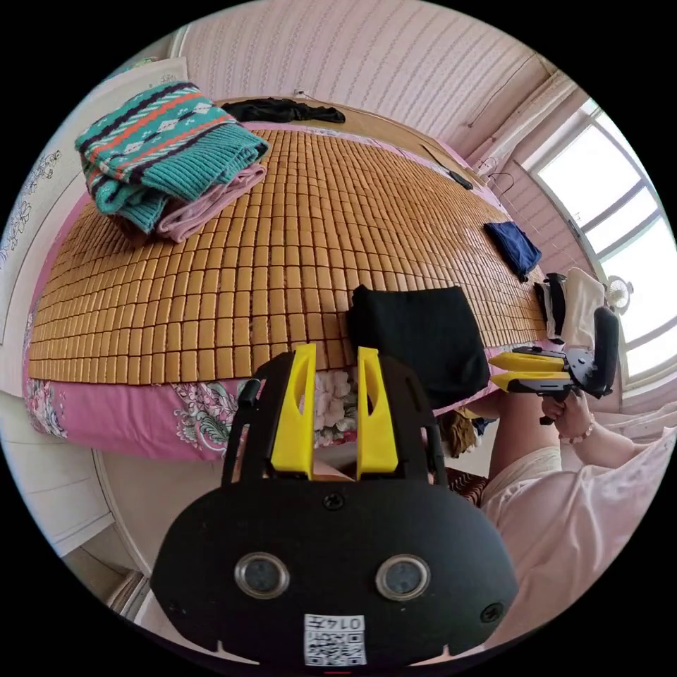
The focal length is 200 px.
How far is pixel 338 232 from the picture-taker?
378mm

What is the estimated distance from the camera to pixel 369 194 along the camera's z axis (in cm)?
46.2

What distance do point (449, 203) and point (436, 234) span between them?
0.310 meters

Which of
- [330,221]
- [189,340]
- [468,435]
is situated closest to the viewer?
[189,340]

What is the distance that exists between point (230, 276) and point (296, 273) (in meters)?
0.112

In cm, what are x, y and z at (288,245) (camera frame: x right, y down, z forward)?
(-9.7, -18.1, 33.1)

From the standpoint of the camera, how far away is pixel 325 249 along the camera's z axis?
34.9 centimetres

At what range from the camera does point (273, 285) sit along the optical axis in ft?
0.993

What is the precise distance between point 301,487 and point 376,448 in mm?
30

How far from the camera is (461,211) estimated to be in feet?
2.057

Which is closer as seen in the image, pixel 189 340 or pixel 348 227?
pixel 189 340

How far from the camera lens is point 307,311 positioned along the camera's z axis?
1.007ft

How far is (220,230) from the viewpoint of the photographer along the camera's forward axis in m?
0.301

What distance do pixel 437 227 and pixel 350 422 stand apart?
2.002ft

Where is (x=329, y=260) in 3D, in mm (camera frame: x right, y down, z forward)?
(-22, -156, 349)

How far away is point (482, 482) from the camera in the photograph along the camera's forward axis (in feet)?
1.202

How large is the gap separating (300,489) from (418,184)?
0.910 metres

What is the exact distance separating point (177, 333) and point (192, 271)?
0.366 ft

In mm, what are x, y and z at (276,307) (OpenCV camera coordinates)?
(-100, -58, 296)

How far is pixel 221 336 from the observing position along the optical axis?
0.261m

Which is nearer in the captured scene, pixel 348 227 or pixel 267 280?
pixel 267 280

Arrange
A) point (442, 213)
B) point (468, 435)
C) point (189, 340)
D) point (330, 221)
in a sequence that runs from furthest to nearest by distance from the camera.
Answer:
point (468, 435) > point (442, 213) > point (330, 221) > point (189, 340)

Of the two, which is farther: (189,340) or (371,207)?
(371,207)
